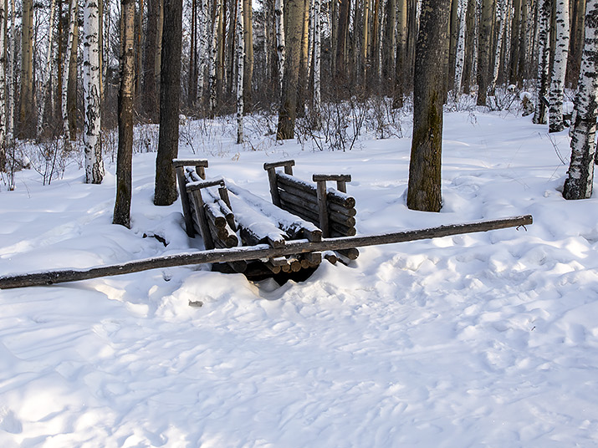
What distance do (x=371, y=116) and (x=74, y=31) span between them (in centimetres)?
890

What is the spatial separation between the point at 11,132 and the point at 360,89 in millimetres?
9359

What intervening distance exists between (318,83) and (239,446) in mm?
13073

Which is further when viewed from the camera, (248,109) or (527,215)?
(248,109)

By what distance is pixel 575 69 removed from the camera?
78.9 ft

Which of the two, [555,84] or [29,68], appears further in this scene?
[29,68]

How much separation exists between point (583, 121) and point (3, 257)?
615 cm

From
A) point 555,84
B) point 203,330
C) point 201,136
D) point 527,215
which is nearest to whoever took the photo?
point 203,330

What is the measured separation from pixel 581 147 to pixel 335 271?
3.08 metres

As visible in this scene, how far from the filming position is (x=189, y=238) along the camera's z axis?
6563mm

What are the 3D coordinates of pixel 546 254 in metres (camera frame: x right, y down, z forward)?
(2.22, 0.26, 5.11)

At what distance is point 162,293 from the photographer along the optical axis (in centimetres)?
489

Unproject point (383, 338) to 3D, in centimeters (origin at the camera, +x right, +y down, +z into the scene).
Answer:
(61, 83, 413)

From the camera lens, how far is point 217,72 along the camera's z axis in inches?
775

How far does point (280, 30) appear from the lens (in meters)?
11.8

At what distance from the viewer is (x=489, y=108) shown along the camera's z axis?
15933 millimetres

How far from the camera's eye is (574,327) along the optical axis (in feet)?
13.3

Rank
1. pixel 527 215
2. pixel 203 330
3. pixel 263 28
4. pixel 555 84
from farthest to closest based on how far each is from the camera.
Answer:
pixel 263 28 > pixel 555 84 > pixel 527 215 > pixel 203 330

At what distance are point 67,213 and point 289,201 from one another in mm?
2920

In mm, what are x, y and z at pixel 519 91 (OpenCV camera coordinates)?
(7333, -4441, 18633)

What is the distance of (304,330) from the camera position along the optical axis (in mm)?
4348

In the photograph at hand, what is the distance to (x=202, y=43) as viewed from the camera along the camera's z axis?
982 inches

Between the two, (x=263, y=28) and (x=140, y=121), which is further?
(x=263, y=28)
